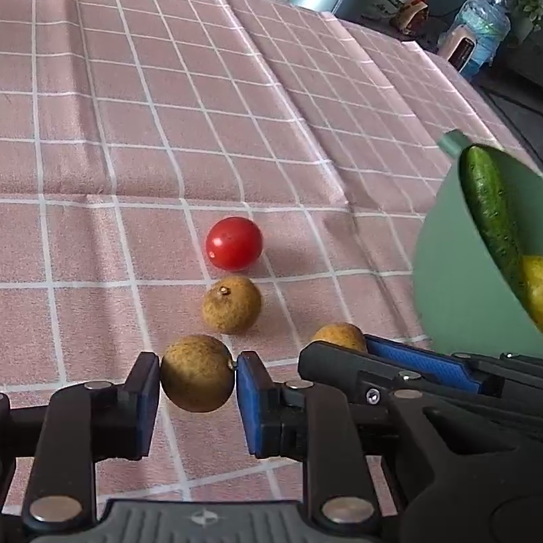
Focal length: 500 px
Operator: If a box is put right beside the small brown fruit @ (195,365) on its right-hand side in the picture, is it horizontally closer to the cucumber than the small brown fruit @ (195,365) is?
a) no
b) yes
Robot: b) yes
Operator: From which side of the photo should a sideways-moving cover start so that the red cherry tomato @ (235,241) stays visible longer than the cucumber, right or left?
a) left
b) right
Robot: b) right
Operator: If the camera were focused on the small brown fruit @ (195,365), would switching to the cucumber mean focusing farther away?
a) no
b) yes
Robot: b) yes
